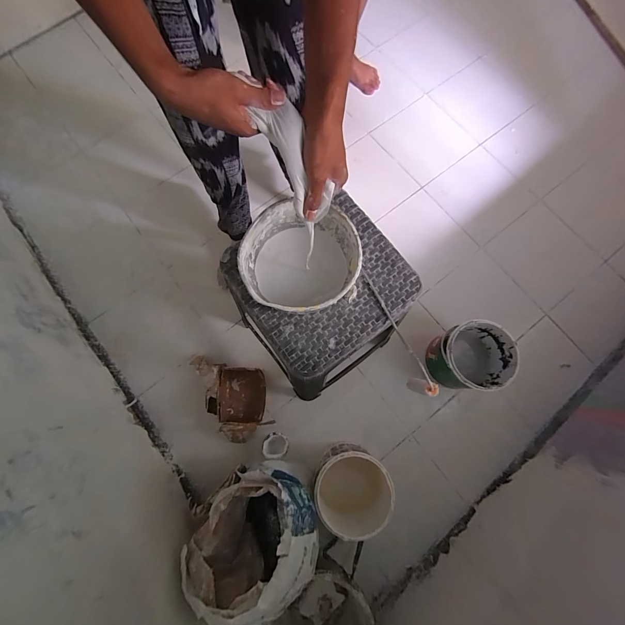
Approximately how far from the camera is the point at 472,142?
1208 millimetres

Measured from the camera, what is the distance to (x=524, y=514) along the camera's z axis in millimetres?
722

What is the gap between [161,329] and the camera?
1.016m

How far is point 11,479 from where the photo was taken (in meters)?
0.476

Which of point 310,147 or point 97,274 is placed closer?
point 310,147

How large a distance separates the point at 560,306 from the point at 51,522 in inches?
54.56

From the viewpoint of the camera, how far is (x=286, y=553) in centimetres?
51.6

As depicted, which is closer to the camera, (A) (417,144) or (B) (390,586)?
(B) (390,586)

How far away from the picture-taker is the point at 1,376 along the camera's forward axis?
23.48 inches

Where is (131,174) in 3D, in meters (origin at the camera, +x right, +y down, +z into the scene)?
(-0.690, -0.526, 1.176)

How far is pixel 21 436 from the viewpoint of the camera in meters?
0.540

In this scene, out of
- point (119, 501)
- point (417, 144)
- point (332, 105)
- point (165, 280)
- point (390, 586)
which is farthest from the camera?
point (417, 144)

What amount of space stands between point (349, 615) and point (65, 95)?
6.725 ft

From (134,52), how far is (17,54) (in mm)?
1644

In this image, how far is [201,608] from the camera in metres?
0.531

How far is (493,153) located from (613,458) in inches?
41.95

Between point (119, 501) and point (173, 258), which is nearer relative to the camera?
point (119, 501)

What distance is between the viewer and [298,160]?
1.261 feet

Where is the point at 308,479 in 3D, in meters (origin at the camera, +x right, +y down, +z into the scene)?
(-0.011, 0.467, 0.859)

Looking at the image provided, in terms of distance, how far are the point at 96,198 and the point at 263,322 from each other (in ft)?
3.608

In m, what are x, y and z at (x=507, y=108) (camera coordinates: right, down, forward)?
(0.803, -0.841, 1.266)

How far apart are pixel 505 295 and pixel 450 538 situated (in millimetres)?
749

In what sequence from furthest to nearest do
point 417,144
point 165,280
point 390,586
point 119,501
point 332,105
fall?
point 417,144, point 165,280, point 390,586, point 119,501, point 332,105
